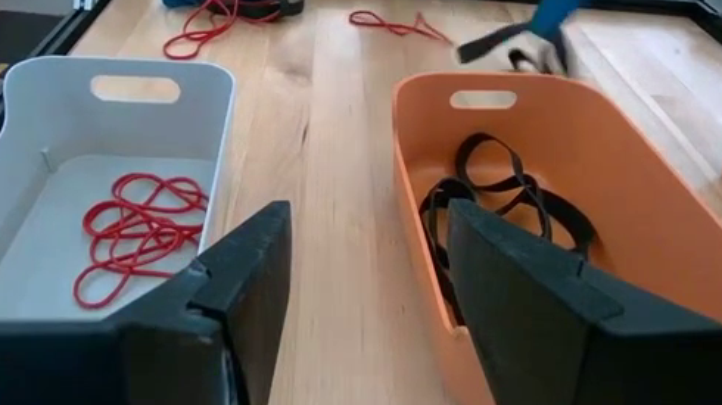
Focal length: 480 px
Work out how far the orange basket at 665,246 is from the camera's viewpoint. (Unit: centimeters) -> 25.7 cm
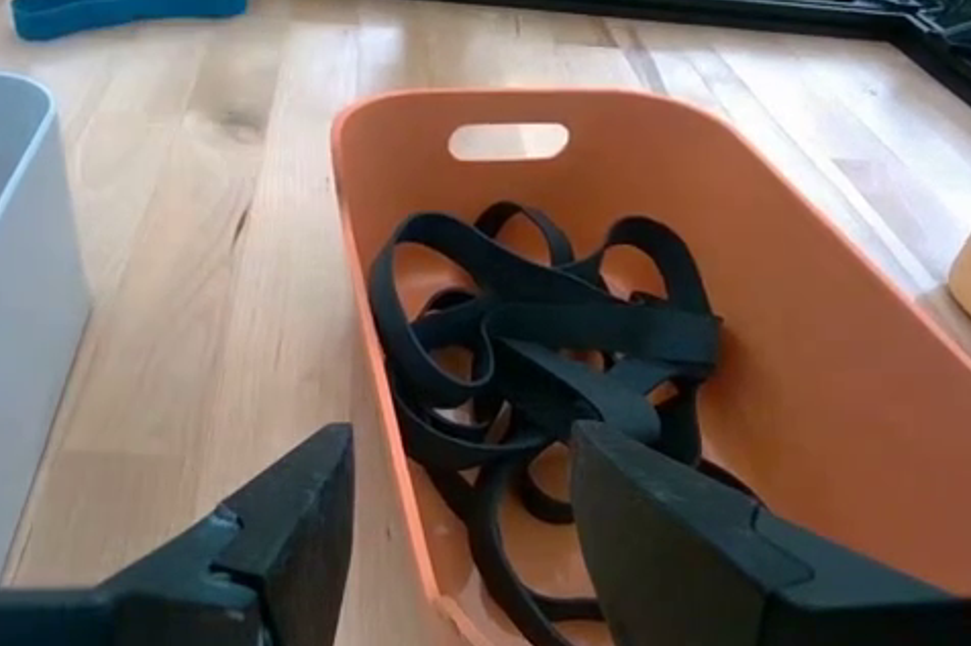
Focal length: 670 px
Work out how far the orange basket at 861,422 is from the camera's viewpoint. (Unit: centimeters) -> 19.3 cm
